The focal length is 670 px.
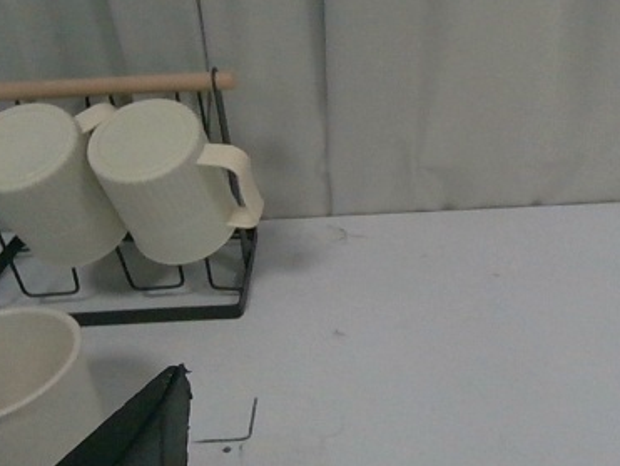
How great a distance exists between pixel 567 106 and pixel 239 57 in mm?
283

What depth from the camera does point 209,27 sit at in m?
0.523

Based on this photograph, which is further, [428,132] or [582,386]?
[428,132]

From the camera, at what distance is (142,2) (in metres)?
0.515

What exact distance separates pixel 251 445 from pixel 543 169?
1.212ft

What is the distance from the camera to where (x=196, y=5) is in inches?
20.30

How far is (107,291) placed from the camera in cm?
56.2

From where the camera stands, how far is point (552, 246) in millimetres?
579

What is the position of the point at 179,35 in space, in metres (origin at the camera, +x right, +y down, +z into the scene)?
(-0.101, -0.155, 0.530)

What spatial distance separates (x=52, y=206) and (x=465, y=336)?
0.301 meters

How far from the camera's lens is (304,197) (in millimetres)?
636

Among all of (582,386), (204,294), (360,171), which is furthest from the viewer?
(360,171)

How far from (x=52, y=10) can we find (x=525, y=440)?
1.525 feet

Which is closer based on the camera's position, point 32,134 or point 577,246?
point 32,134

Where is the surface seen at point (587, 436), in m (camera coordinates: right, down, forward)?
(0.173, 0.127, 0.400)

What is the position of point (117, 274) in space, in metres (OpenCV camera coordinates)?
(-0.159, 0.035, 0.576)

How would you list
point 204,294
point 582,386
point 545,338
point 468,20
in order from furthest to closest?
point 204,294 → point 468,20 → point 545,338 → point 582,386

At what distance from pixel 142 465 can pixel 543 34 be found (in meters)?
0.521

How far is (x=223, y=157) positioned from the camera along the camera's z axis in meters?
0.446

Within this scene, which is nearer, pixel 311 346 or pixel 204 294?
pixel 311 346

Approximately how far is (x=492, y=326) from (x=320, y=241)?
18.8cm

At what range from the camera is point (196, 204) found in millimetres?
464

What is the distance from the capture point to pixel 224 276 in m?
0.569
